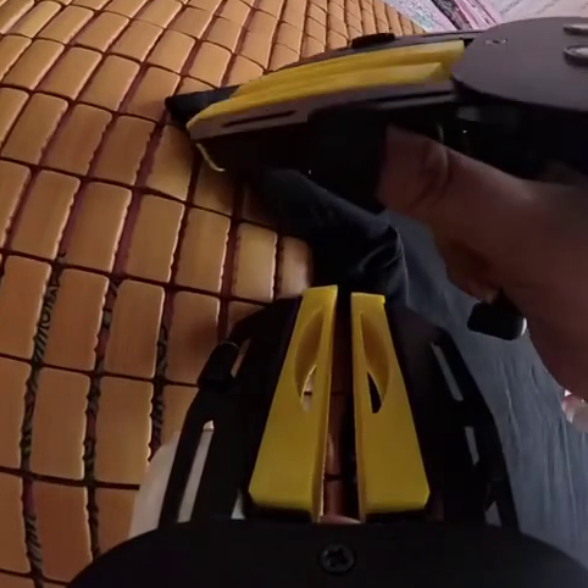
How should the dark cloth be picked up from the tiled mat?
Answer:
Pinch a loose fold and lift gently
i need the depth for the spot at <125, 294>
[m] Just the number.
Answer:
0.138
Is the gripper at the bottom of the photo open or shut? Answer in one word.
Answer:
Open
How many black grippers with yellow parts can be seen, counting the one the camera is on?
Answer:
Two grippers
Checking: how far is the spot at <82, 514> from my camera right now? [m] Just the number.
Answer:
0.102
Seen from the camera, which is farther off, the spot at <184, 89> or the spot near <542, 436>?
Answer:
spot near <542, 436>
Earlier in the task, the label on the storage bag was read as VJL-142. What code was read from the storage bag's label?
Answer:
The label on the storage bag read VJL-142.
